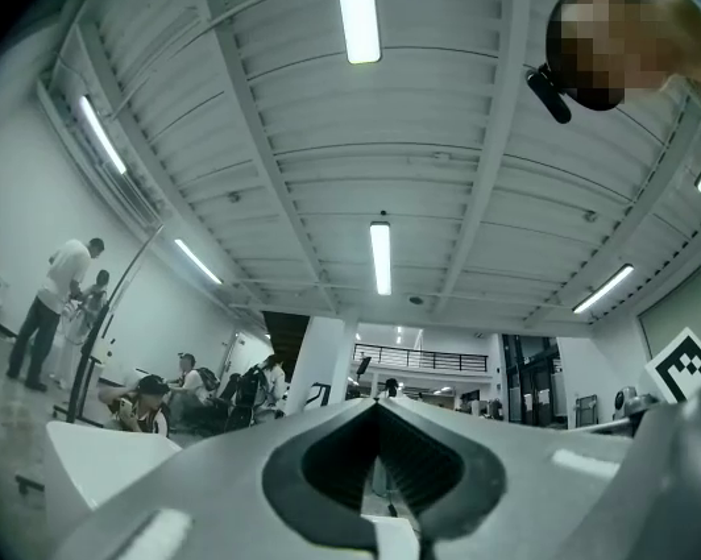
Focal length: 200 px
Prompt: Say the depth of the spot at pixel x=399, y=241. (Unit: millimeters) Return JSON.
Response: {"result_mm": 2225}

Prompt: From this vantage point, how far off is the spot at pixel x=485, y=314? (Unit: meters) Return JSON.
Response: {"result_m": 3.047}

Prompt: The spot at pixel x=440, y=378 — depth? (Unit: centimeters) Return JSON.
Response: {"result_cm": 567.1}

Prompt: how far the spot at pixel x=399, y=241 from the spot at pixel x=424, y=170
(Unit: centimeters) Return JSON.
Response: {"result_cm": 87.3}

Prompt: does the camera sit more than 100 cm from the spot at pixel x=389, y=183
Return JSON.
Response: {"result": true}

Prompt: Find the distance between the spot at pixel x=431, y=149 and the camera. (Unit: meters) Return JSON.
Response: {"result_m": 1.346}

